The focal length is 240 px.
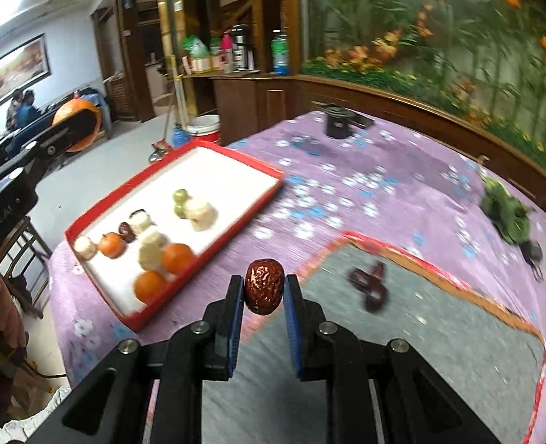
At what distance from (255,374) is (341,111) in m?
0.52

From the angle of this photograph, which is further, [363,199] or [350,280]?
[363,199]

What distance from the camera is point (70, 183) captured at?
6.228 ft

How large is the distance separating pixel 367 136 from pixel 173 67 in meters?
1.92

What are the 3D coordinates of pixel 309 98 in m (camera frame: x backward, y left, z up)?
(-1.326, -0.231, 0.763)

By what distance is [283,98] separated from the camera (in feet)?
4.56

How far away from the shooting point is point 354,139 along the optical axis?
50.5 centimetres

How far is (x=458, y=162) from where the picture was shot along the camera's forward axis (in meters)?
0.45

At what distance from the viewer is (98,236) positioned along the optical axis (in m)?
0.28

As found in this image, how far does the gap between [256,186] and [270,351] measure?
0.808 ft

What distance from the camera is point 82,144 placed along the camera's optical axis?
107mm

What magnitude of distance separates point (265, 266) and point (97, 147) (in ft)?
11.70

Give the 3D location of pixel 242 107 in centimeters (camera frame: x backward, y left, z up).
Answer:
(-149.9, 20.2, 79.2)

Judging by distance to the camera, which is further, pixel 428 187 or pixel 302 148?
pixel 302 148

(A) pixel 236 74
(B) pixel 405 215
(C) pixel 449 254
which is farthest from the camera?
(A) pixel 236 74

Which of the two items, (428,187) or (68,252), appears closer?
(68,252)

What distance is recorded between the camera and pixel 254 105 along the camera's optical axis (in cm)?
143.0

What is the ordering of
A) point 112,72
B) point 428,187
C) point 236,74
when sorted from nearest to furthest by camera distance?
point 428,187, point 236,74, point 112,72

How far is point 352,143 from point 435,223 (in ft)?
0.87

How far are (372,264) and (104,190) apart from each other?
2241 mm

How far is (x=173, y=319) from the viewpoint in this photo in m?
0.21

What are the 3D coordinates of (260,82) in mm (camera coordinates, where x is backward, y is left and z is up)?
(-1322, 70, 880)

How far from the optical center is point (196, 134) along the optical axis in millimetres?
1777
